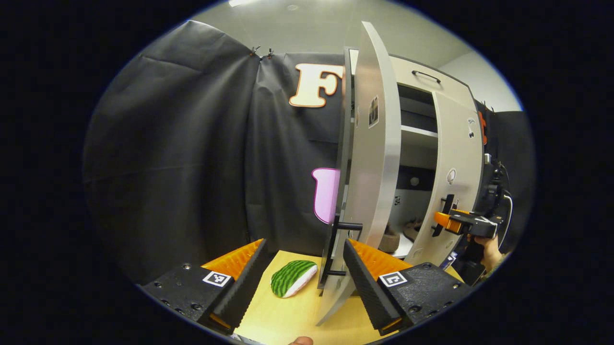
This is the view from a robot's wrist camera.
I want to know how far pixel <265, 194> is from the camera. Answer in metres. I'd say 0.680 m.
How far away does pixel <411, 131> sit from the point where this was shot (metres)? Its depth is about 0.326 m.
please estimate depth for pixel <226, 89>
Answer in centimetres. Depth: 44.8 cm.
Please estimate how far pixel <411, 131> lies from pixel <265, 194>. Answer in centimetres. I'd say 63.5 cm.
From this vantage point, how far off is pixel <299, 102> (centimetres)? 62.6 cm from the camera.
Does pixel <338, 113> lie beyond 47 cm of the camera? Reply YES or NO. YES
